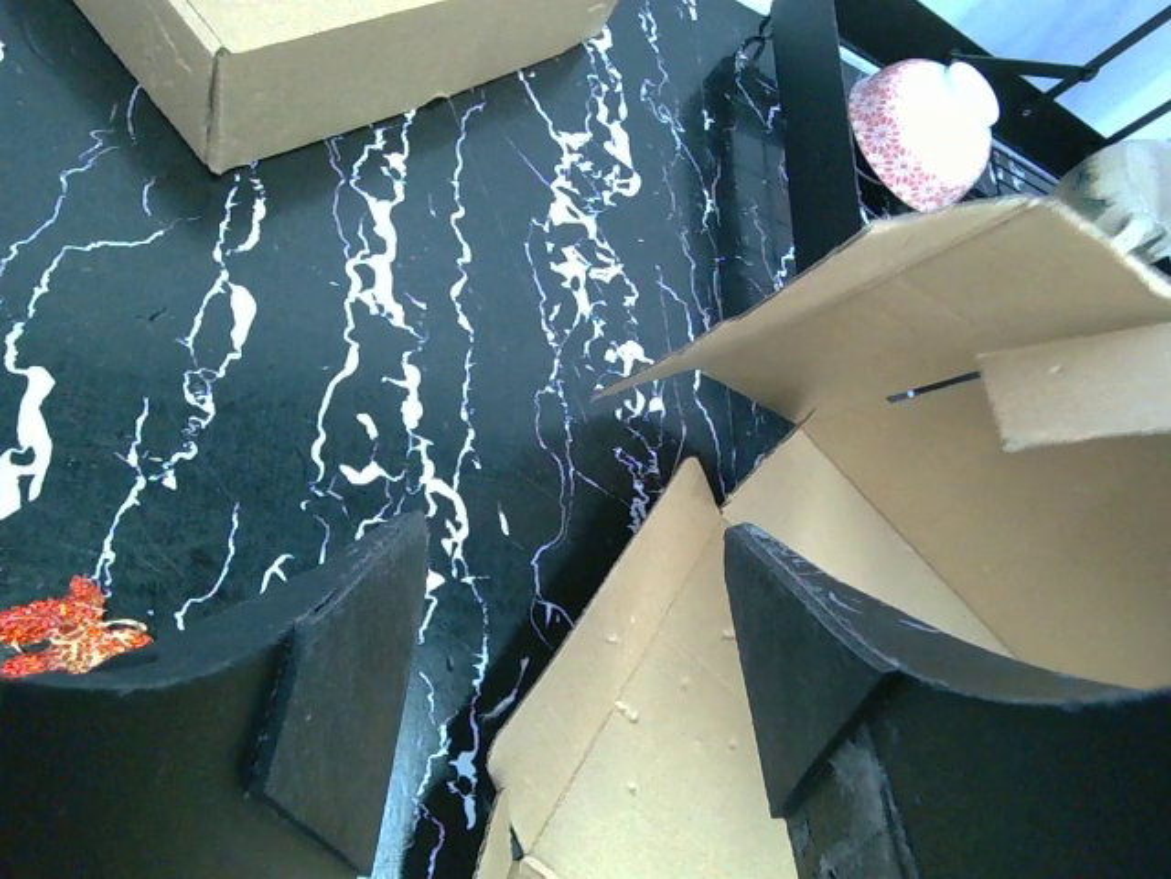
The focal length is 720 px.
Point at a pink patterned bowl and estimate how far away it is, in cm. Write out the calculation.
Pixel: (924, 118)
Edges: (867, 162), (994, 98)
Apparent span = √((994 − 867)² + (162 − 98)²) = 142 px
Actual span ≈ 9.4 cm
Distance from the camera = focal length × actual span ÷ apparent span = 720 × 9.4 ÷ 142 = 47.7 cm
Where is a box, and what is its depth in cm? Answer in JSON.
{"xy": [994, 504], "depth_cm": 32.2}
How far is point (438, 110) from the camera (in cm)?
35.4
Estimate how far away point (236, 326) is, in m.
0.274
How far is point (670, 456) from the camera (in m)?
0.360
